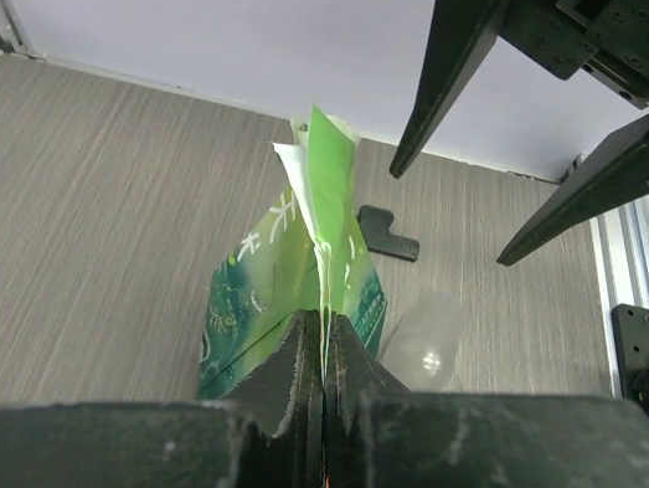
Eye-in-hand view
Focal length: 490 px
Q: Tell me how far into the scene point 498,364 sits, measured from the camera. Answer in centimetres. Reply in plain English.
A: 45.3 centimeters or so.
Q: what's the real distance point 155,380 to point 192,381
Answer in centimetres. Reply in plain English.
A: Straight line: 3.0 centimeters.
Q: dist point 53,458 to point 97,32 (centimetres)? Reply in plain English.
A: That's roughly 65.4 centimeters.
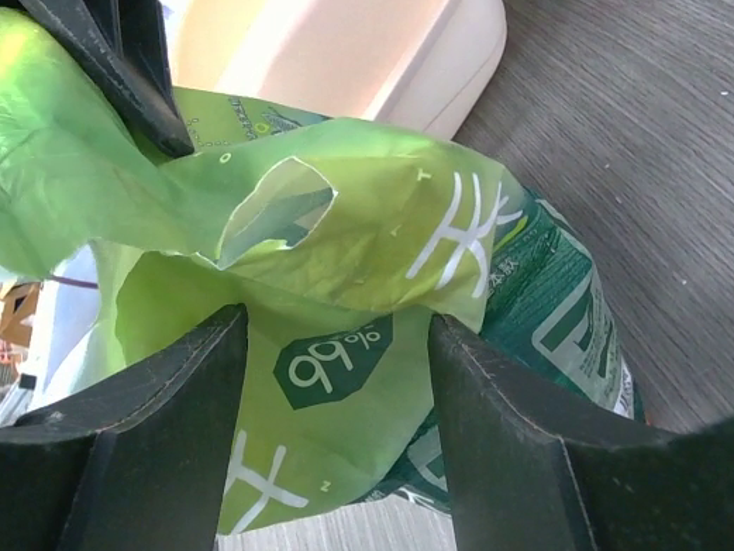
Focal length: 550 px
Q: Tell me how far into the scene point 206,333 sits, measured from the camera. Answer in centimetres. Reply in plain English.
A: 12.2 centimeters or so.
Q: what's the real distance point 541,69 to point 234,40
Answer in centimetres. Reply in plain English.
A: Straight line: 30.0 centimeters.
Q: dist point 447,413 to point 206,333 (centimetres)? Reply in plain English.
A: That's roughly 5.6 centimeters.
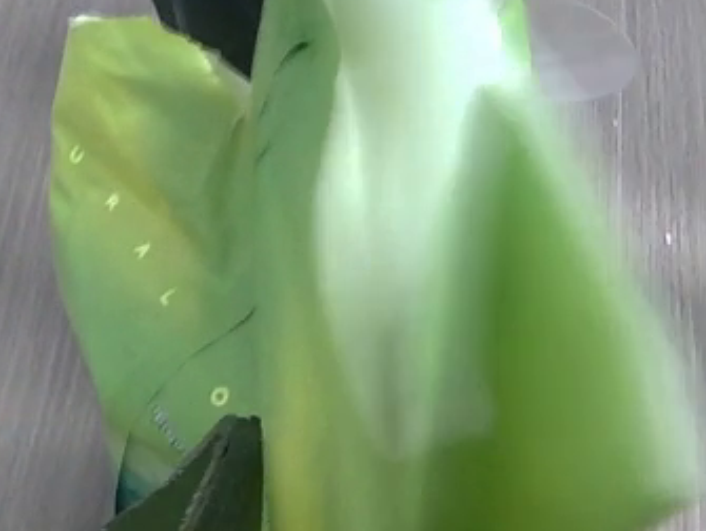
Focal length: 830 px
Q: Tell me how far into the scene point 95,414 sits, measured from the camera. Answer in centimetres. Reply in plain English.
A: 34.3 centimeters or so.
Q: what's the real distance point 20,165 to point 9,392
Answer in centimetres. Reply in plain English.
A: Straight line: 11.0 centimeters.
Q: dist point 95,414 to point 9,251 (centimetres)? Reply in plain English.
A: That's roughly 8.6 centimeters.
